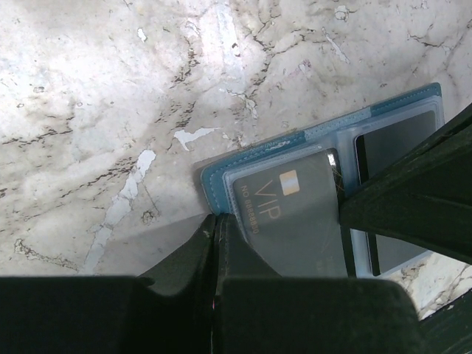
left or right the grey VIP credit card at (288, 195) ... right
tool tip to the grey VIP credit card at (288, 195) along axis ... 1.4 cm
